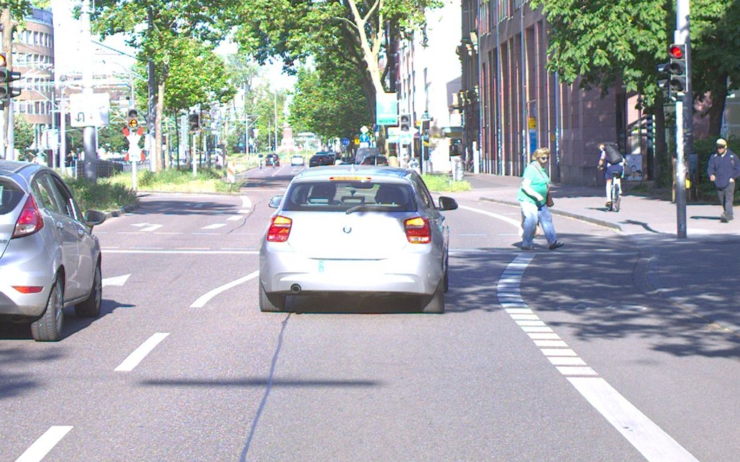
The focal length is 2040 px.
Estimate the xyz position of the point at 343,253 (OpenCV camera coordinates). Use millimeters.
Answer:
(-247, 212, 18793)

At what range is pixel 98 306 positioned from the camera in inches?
724

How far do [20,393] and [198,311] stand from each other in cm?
681

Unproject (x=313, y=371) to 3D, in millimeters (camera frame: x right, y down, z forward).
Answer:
(-396, 988, 14511)

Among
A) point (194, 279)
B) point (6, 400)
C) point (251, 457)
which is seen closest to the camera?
point (251, 457)

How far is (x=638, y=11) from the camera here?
181 feet

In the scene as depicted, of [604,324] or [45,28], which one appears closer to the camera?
[604,324]

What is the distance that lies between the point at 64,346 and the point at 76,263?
0.67m

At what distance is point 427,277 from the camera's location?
18.7 meters

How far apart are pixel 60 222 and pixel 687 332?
18.6ft

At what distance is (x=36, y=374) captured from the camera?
14.1 metres

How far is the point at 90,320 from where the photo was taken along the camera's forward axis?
18442mm

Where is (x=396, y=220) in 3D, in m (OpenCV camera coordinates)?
(0.25, -0.09, 18.82)

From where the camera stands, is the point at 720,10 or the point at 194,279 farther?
the point at 720,10

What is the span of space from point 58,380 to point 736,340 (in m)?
6.30

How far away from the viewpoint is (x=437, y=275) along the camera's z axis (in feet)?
61.8

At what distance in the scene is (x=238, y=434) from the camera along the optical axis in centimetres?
1119

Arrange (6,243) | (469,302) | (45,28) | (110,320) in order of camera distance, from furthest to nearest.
(45,28), (469,302), (110,320), (6,243)

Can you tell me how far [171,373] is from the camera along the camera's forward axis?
46.9 feet

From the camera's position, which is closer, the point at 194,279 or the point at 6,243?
the point at 6,243

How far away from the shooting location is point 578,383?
45.2 feet

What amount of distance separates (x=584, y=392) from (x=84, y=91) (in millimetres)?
46465

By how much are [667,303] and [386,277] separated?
3372 millimetres
